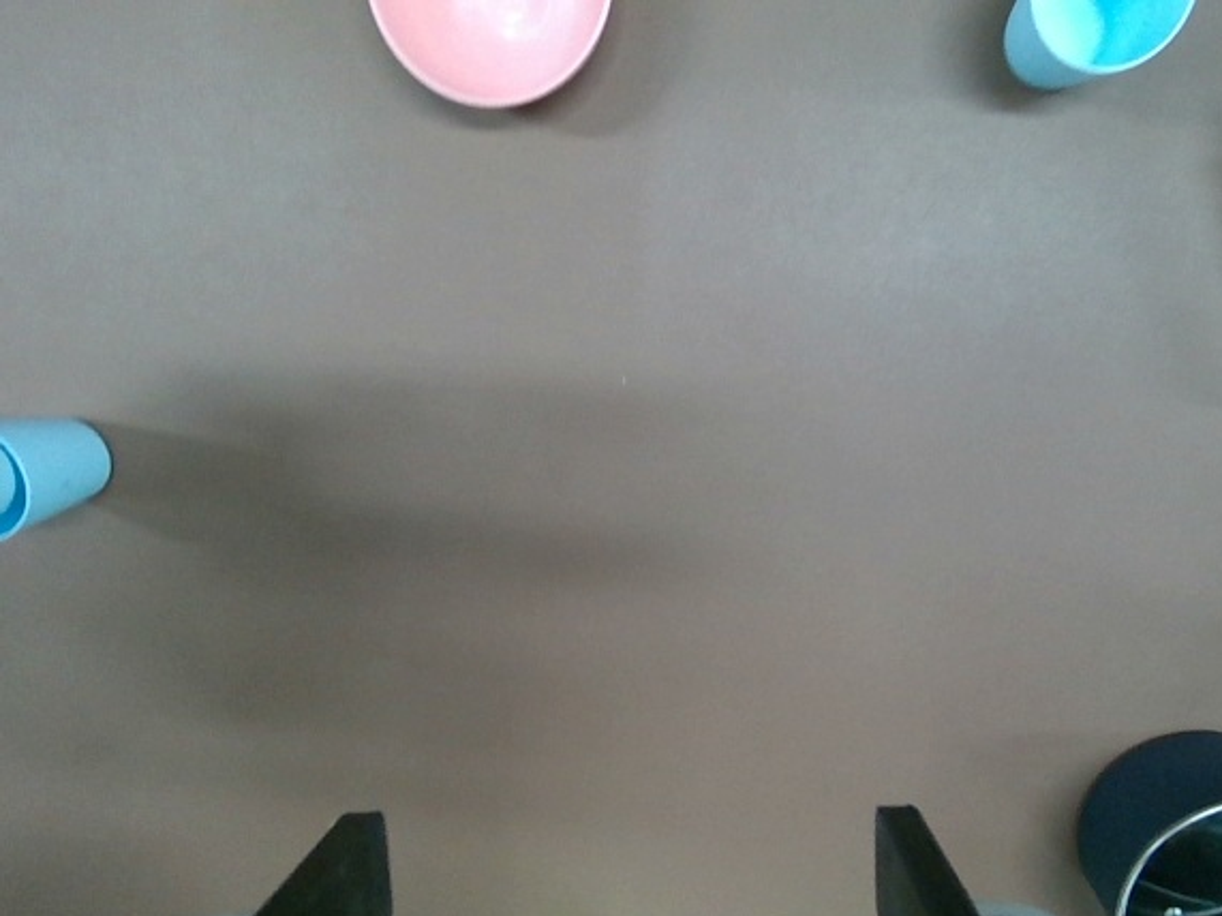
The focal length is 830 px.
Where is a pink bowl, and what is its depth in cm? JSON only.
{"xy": [478, 52], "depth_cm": 47.4}
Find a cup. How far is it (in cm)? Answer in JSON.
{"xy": [1092, 43], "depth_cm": 46.1}
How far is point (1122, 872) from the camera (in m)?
0.519
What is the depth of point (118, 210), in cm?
53.0
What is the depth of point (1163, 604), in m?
0.547
